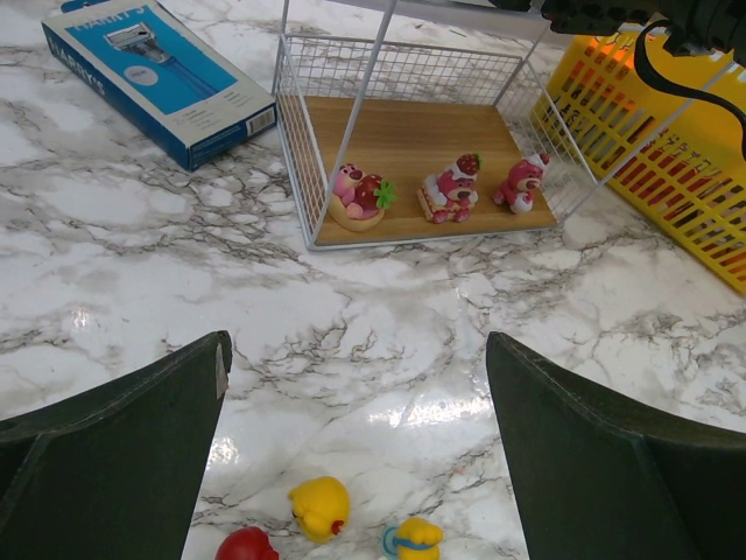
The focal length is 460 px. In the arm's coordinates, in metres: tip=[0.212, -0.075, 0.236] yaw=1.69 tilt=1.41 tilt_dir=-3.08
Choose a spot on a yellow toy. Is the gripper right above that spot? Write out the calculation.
Yellow toy: pixel (319, 498)
Spot straight below the gripper: (278, 459)
Error right in the picture ≈ 0.022 m
Error up in the picture ≈ -0.031 m
Picture right, in the arm's axes = (cos(yaw), sin(yaw)) = (cos(1.69), sin(1.69)) = (-0.119, 0.993)
Picture up, in the arm's axes = (-sin(yaw), cos(yaw)) = (-0.993, -0.119)
Move = error right · picture right + error up · picture up = 0.022 · (-0.119, 0.993) + (-0.031) · (-0.993, -0.119) = (0.028, 0.026) m
New position = tip + move = (0.212, -0.075) + (0.028, 0.026) = (0.240, -0.049) m
Distance to move = √(0.028² + 0.026²) = 0.038 m
Lined up (within 0.02 m)? 0.038 ≥ 0.02, so no
